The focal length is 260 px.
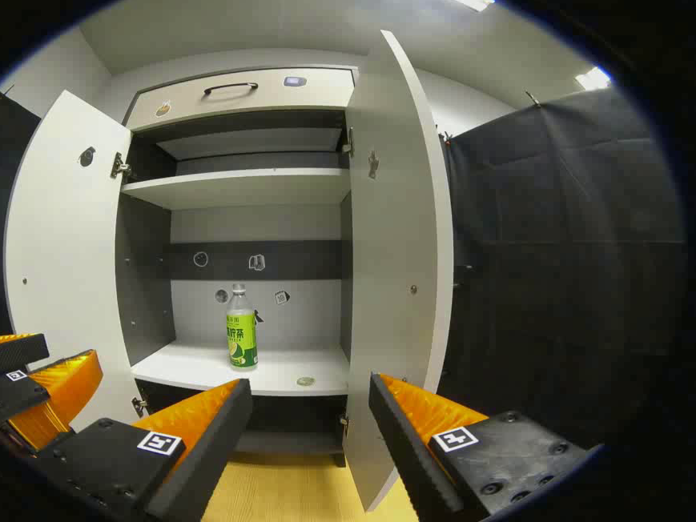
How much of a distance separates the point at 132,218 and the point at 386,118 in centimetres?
54.9

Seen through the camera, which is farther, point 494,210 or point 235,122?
point 494,210

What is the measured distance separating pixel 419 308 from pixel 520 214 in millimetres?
948

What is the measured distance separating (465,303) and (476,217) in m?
0.450

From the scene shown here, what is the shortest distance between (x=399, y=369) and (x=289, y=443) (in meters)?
0.486

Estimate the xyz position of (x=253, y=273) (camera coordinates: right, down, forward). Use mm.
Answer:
(-271, 41, 703)

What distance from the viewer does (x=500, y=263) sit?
95.2cm

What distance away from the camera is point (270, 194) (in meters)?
0.581

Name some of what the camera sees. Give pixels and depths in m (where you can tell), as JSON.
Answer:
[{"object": "clear bottle", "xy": [242, 331]}, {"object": "small round disc", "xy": [305, 381], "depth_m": 0.485}]

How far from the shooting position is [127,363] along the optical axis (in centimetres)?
34.5

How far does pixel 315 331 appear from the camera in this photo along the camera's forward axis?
2.436 ft

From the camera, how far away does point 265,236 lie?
709 mm

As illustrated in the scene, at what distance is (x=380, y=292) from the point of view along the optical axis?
1.025 feet

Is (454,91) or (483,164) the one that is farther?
(454,91)

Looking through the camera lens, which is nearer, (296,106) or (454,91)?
(296,106)

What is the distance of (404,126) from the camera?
0.708ft

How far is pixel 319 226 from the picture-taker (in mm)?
740

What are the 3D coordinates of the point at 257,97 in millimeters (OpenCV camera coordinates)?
(-167, -387, 405)
